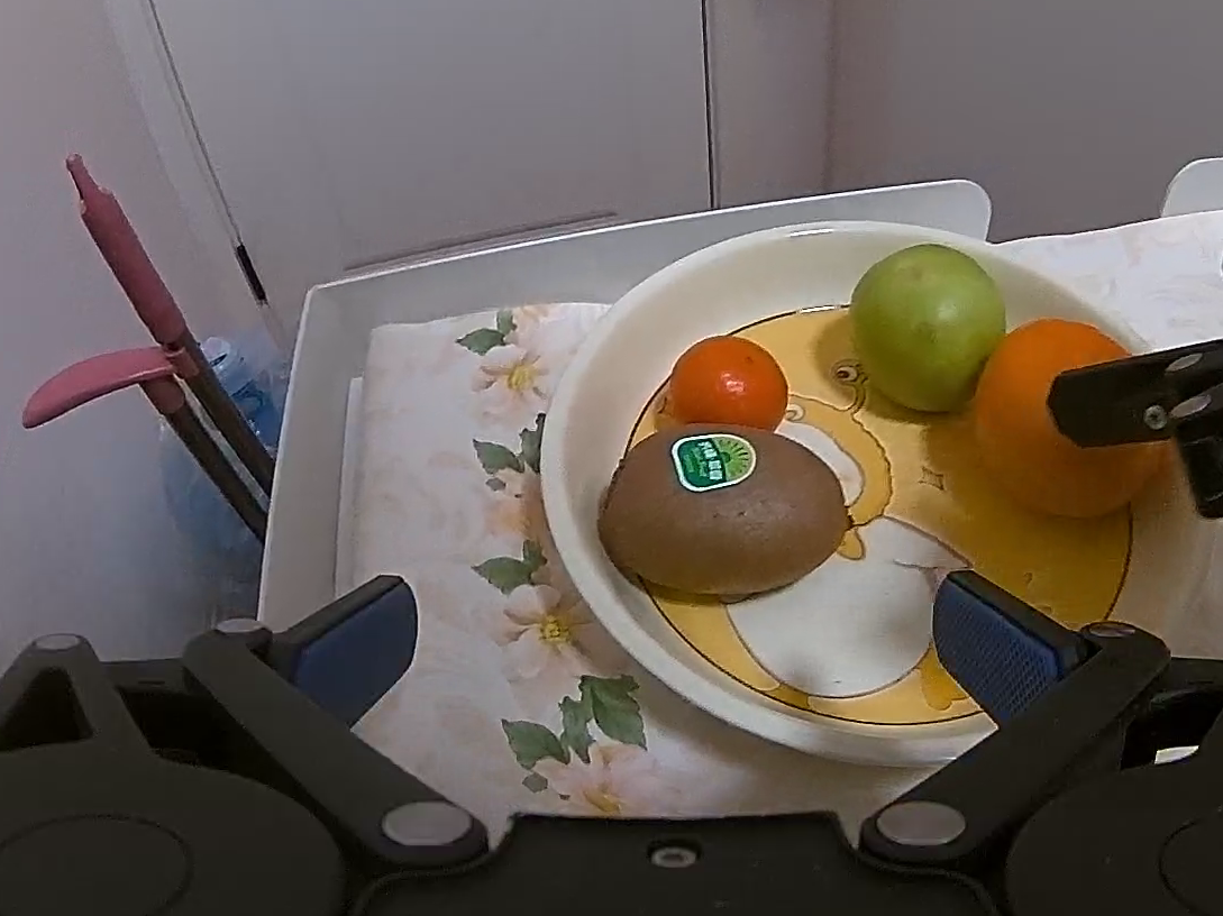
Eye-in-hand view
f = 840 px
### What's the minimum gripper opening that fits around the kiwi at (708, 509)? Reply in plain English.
The width of the kiwi at (708, 509) is 0.044 m.

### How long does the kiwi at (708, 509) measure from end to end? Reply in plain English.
The overall length of the kiwi at (708, 509) works out to 0.065 m.

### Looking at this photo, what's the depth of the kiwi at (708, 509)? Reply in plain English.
The camera is separated from the kiwi at (708, 509) by 0.206 m.

